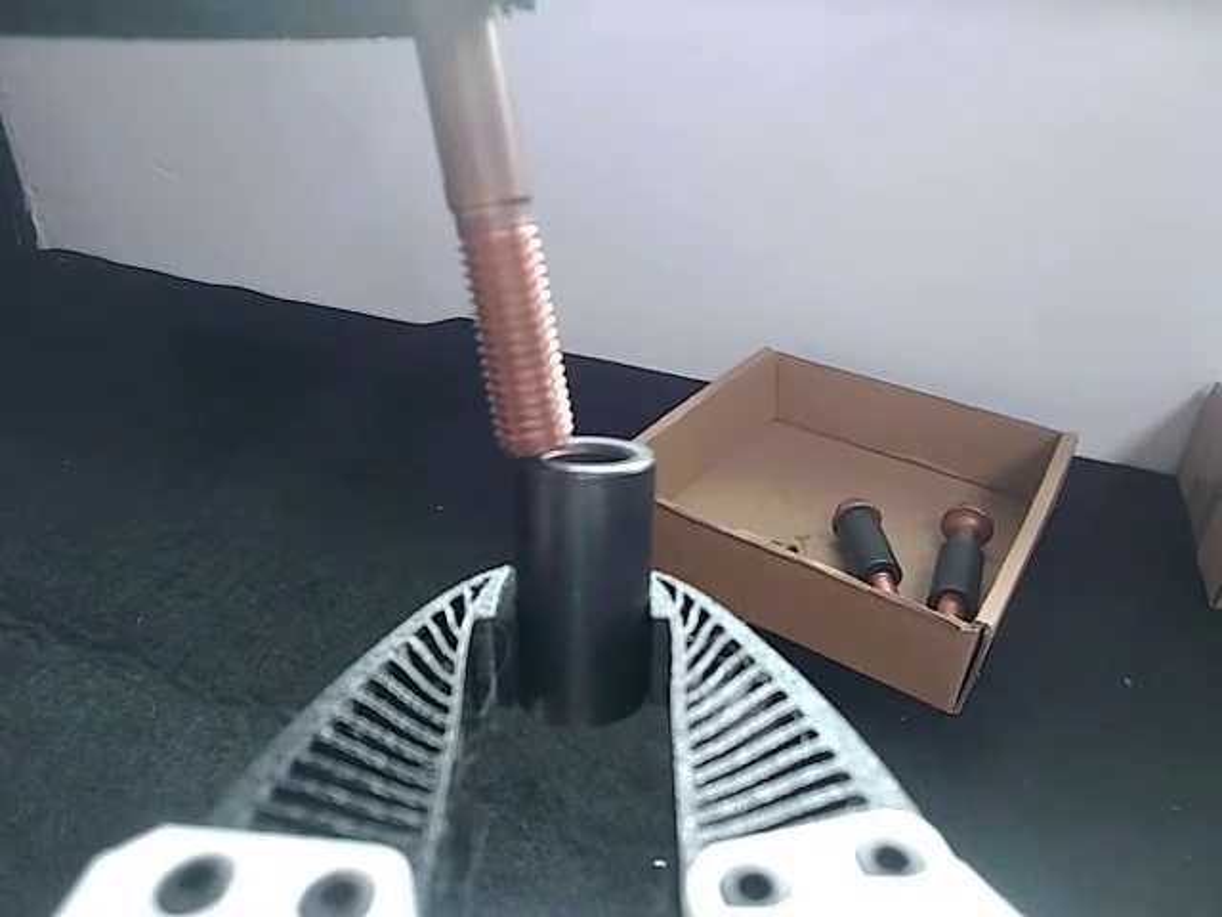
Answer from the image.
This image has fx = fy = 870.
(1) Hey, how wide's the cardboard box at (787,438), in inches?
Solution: 6 in
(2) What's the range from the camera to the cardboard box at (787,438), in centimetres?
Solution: 45 cm
